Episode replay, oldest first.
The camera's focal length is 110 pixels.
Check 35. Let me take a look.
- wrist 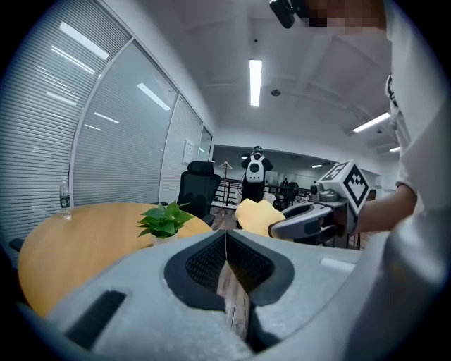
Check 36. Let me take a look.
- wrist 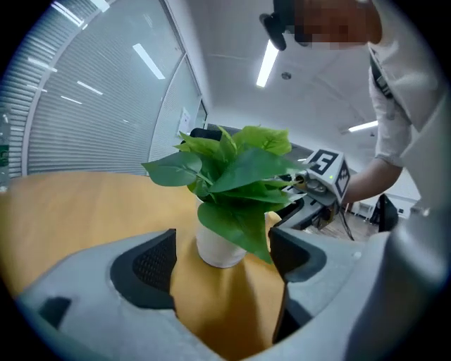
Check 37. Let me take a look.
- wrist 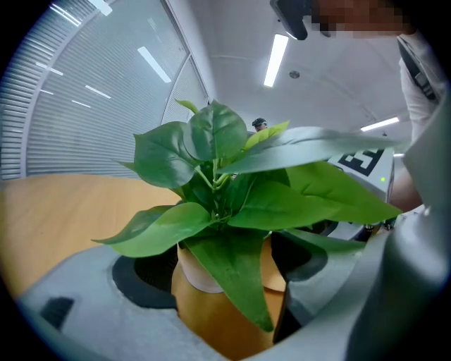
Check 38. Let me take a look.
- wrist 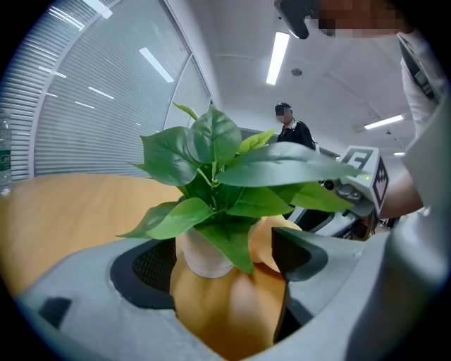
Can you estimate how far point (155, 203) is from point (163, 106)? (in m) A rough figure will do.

1.2 m

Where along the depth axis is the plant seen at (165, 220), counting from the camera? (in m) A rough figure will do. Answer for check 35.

0.3 m

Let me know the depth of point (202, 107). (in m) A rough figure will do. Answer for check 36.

2.5 m

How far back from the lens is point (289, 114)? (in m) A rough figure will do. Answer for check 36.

2.9 m

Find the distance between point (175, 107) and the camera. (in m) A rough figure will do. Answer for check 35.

1.4 m

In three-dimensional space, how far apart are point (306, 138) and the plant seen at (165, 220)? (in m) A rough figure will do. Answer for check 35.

4.2 m

